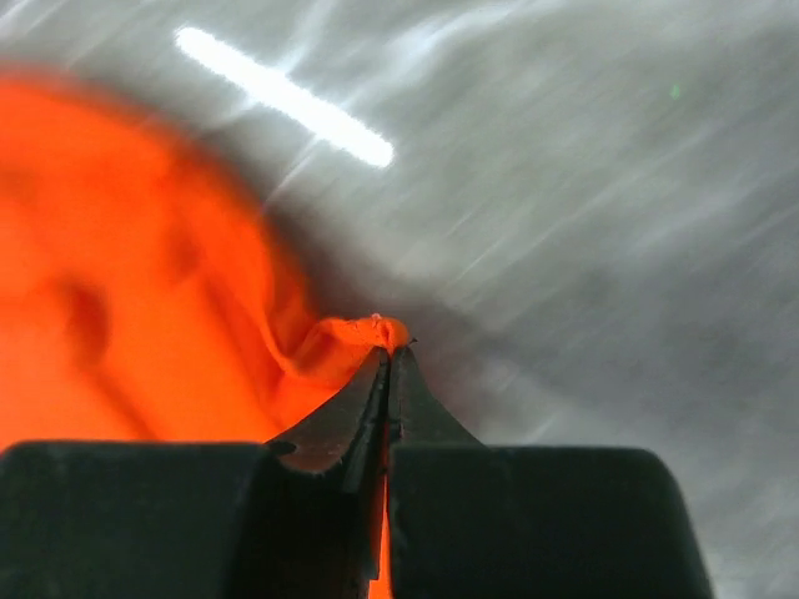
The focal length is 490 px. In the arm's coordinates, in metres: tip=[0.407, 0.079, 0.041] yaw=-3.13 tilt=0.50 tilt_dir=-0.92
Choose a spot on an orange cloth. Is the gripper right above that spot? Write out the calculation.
Orange cloth: pixel (159, 318)
Where the gripper would land: (413, 324)
Gap right in the picture ≈ -0.107 m
Gap up in the picture ≈ -0.013 m
Picture right, in the arm's axes = (cos(yaw), sin(yaw)) = (cos(-3.13), sin(-3.13)) = (-1.000, -0.012)
Picture up, in the arm's axes = (-sin(yaw), cos(yaw)) = (0.012, -1.000)
Move = gap right * picture right + gap up * picture up = -0.107 * (-1.000, -0.012) + (-0.013) * (0.012, -1.000) = (0.107, 0.014) m
Target = tip + move = (0.407, 0.079) + (0.107, 0.014) = (0.514, 0.093) m
Distance to move = sqrt(0.107^2 + 0.014^2) = 0.108 m
Lined up (within 0.02 m)? 0.108 >= 0.02, so no
